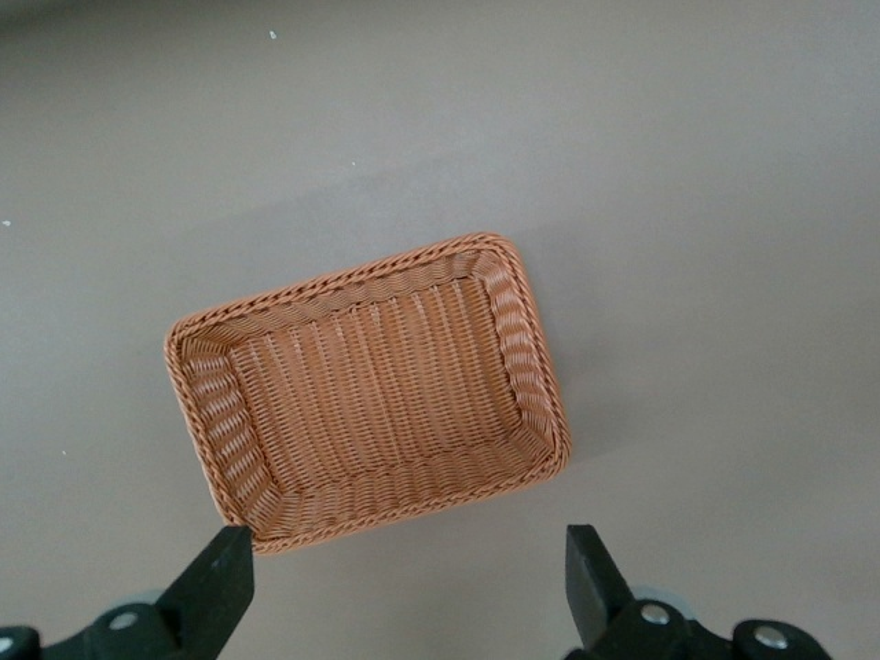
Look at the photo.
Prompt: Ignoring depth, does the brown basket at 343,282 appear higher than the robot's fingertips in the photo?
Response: Yes.

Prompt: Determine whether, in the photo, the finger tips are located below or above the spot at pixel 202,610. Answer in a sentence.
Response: The finger tips appear above the spot at pixel 202,610 in the photo.

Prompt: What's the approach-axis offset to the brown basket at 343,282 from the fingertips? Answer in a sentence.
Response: The fingertips would draw even with the brown basket at 343,282 after a forward move of 33.0 cm.

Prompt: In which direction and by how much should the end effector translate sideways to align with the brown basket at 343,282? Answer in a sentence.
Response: Seen from the wrist camera, the brown basket at 343,282 is offset from the fingertips by 8.2 cm to the left.

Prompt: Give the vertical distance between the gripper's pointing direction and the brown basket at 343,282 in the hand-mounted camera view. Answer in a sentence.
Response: In the gripper's frame, the brown basket at 343,282 sits relative to its pointing line, up or down, at 8.2 cm up.

